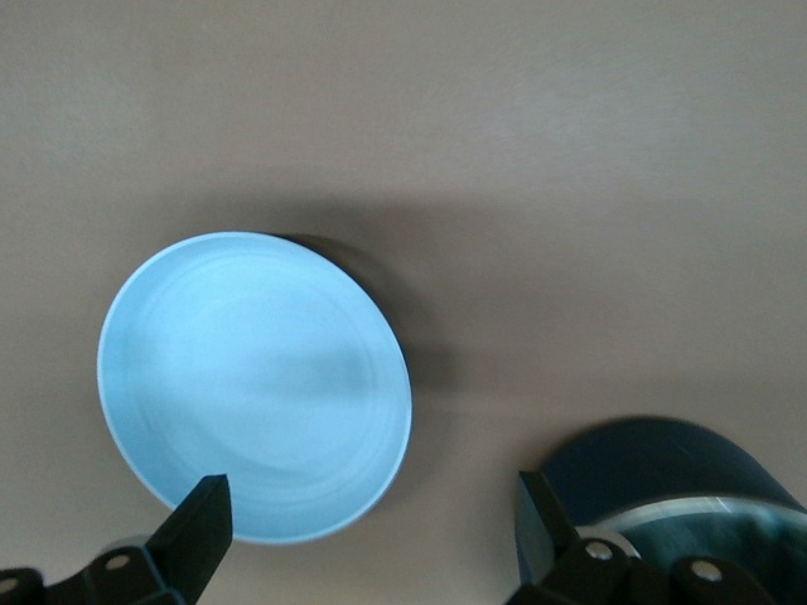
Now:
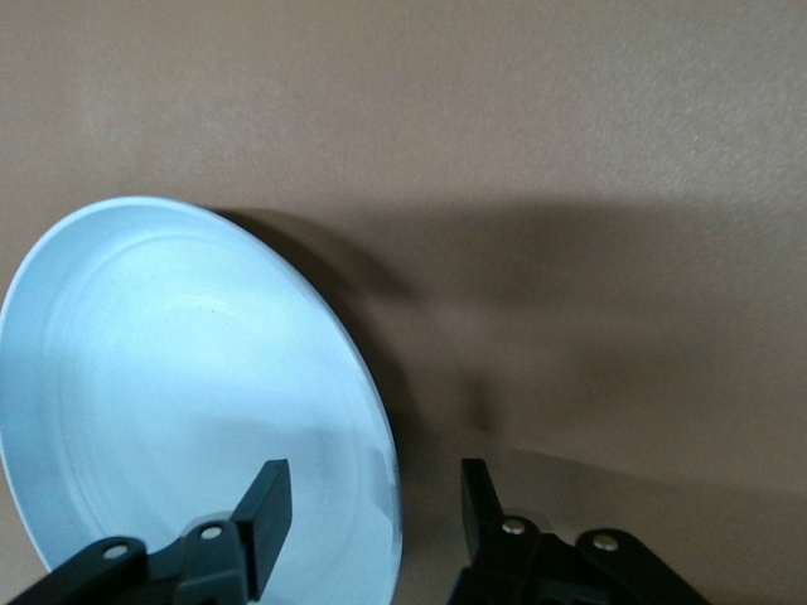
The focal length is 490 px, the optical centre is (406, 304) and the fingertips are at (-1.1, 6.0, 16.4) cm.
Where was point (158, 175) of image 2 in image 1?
[224, 207]
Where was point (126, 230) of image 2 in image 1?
[202, 253]
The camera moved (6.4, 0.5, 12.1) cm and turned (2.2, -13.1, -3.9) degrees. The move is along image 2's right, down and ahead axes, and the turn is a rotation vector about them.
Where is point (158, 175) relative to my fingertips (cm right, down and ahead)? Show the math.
Same point in image 1: (224, 207)
Lens distortion: small
Without the rotation = (224, 207) rotated by (-2.2, 13.1, 3.9) degrees = (350, 223)
Shift in x = 350 - 158 = 192 px
Pixels from centre = 350 - 406 = -56 px
Depth = (focal length * move right - pixels from centre * move ahead) / shift = (490 * 6.4 - (-56) * 12.1) / 192 = (3136 - (-677.6)) / 192 = 3813.6 / 192 = 19.9 cm
Right of the camera = (x - centre x) * depth / focal length = (158 - 406) * 19.9 / 490 = -10.1 cm
Down from the camera = (y - centre y) * depth / focal length = (175 - 304) * 19.9 / 490 = -5.2 cm
Offset = (right, down, depth) - fingertips = (-10.1, -5.2, 19.9) - (-1.1, 6.0, 16.4) = (-9.0, -11.2, 3.5) cm
Would the fingertips close on that exact spot? no
